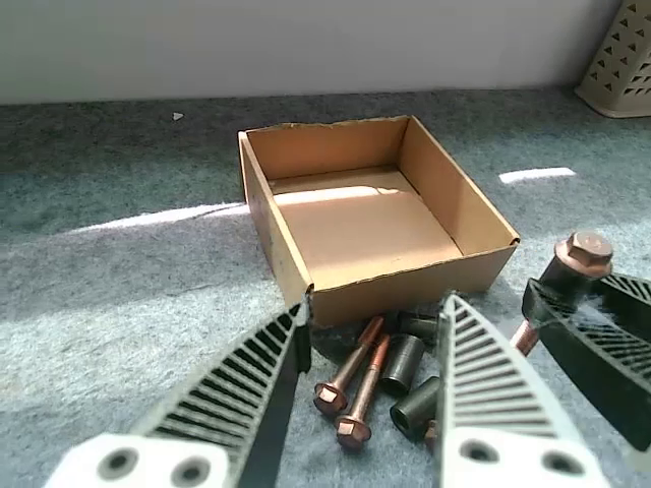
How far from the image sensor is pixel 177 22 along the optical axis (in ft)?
1.321

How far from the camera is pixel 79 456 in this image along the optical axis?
0.072 metres

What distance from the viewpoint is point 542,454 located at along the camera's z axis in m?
0.074

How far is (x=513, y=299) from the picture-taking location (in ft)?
1.100

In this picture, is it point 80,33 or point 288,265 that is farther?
point 80,33

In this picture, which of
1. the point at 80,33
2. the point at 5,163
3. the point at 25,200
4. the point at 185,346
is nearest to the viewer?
the point at 185,346

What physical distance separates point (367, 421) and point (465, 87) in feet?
1.444

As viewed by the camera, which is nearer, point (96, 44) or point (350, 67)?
point (96, 44)

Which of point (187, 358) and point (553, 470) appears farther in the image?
point (187, 358)

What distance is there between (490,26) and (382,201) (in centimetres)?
27.1

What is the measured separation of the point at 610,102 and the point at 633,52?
0.058m

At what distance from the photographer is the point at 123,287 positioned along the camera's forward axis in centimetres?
29.3

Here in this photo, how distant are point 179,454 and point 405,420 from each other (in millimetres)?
197

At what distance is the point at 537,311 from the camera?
0.175 metres

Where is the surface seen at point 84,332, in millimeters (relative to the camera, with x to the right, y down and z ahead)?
(-140, 52, 267)

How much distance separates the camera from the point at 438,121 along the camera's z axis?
492 millimetres

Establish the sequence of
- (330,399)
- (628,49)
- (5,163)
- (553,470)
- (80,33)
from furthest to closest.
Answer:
(628,49), (80,33), (5,163), (330,399), (553,470)

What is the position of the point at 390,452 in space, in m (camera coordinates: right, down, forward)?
(0.035, 0.112, 0.247)

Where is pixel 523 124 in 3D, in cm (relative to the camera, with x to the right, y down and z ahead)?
(22.1, -13.3, 51.5)

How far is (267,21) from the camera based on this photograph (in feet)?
1.398

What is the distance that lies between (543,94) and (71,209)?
54.2 cm

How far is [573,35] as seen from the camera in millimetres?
549

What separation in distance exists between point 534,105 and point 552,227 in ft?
0.730
